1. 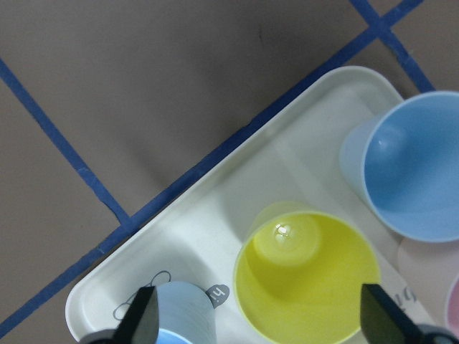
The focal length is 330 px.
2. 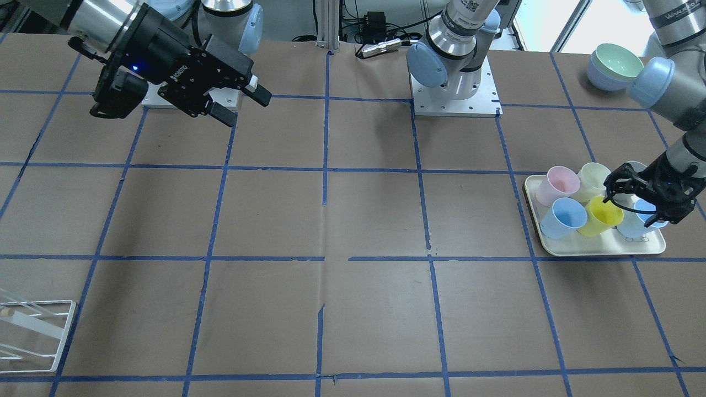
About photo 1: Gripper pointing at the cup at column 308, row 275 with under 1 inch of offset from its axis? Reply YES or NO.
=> NO
